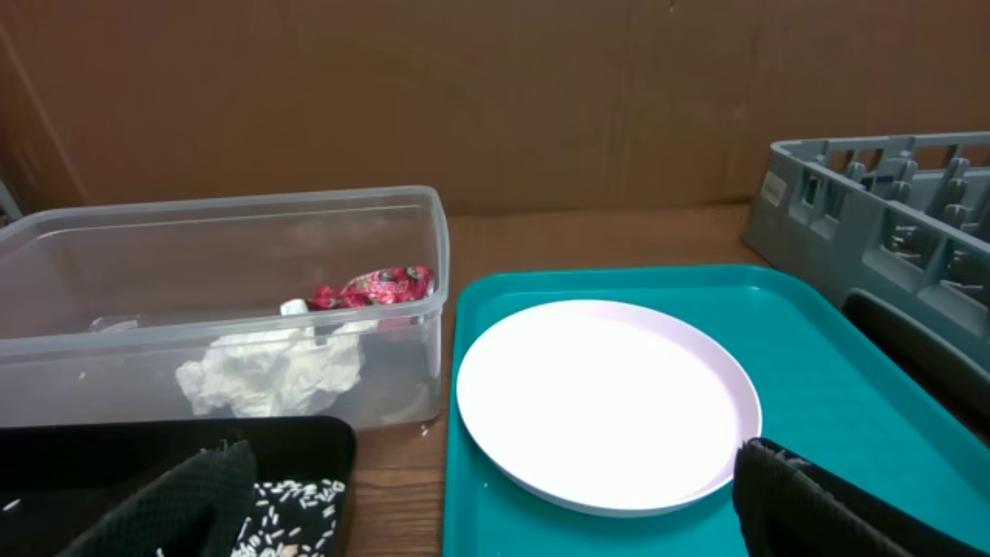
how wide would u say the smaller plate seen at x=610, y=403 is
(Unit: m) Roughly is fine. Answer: 0.18 meters
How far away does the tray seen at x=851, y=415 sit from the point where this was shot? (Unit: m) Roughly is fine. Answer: 0.32 meters
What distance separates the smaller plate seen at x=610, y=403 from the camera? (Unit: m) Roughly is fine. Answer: 0.33 meters
